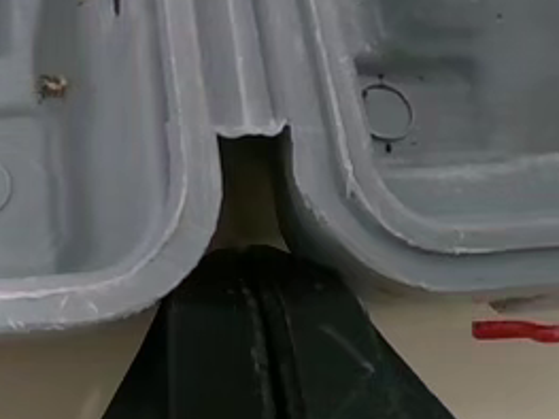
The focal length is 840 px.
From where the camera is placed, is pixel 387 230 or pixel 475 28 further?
pixel 475 28

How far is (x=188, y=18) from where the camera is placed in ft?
0.281

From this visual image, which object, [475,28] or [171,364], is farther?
[475,28]

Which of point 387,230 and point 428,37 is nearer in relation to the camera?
point 387,230

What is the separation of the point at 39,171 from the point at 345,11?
45 mm

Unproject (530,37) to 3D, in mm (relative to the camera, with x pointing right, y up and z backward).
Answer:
(33, 23, -117)

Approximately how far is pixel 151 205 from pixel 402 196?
0.025 m

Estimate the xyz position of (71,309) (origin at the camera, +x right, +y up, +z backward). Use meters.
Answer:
(-0.018, -0.009, -0.072)

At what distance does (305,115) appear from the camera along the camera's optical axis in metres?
0.085

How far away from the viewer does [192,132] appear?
0.080 metres

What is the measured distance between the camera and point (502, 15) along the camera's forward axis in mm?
116

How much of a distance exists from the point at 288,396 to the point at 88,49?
47mm

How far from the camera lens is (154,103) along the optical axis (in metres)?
0.083

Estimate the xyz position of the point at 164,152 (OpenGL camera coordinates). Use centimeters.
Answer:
(-1.1, 0.6, -8.1)

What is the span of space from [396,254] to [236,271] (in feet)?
0.052

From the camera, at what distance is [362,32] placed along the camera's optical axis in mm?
108

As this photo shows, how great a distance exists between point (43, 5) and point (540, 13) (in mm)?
68

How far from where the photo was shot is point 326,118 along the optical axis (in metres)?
0.084

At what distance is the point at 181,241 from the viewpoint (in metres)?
0.076

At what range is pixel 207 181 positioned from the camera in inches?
3.10
